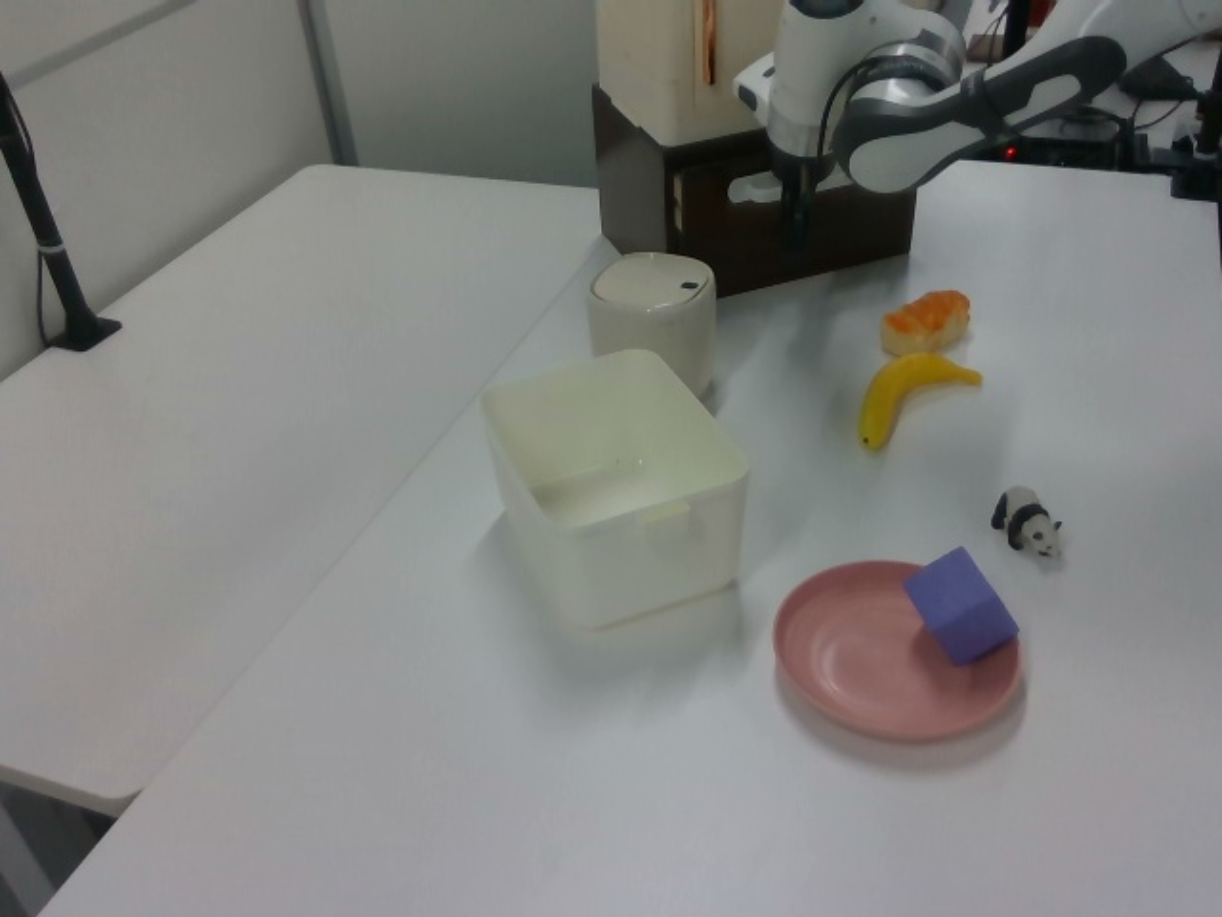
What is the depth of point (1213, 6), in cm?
89.4
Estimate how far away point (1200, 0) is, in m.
0.893
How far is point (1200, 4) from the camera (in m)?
0.896
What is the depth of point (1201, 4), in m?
0.895
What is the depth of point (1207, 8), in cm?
89.7
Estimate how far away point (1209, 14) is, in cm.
90.2
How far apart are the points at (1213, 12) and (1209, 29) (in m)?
0.026
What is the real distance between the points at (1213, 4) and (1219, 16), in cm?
1.4
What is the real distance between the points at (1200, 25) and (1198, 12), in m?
0.017
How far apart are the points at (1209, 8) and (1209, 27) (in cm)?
2.6
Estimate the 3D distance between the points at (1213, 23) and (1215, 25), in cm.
0.5
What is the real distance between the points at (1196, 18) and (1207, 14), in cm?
0.8
